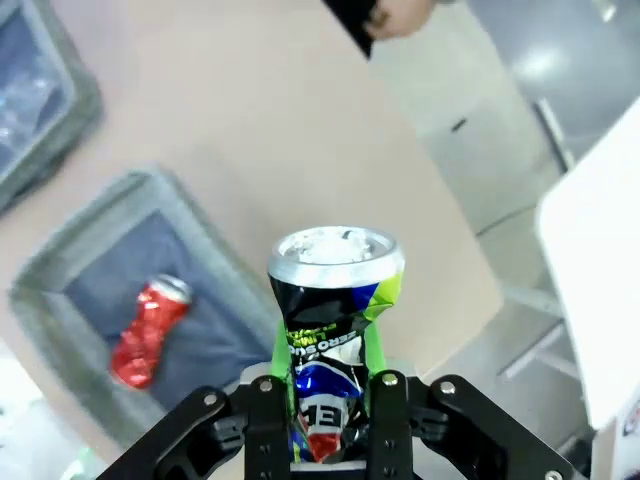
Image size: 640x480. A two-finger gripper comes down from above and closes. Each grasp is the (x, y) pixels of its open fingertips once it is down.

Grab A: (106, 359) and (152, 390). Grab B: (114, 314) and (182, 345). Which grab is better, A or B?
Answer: B

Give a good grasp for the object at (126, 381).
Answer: [[125, 315], [175, 344]]

